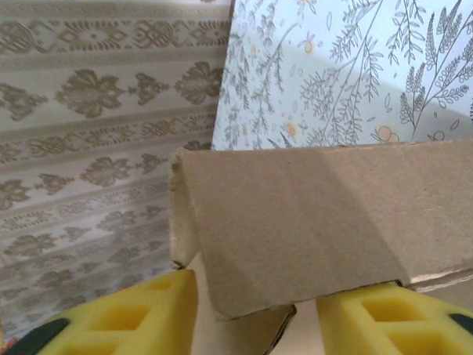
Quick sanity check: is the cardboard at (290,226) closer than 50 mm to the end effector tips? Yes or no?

yes

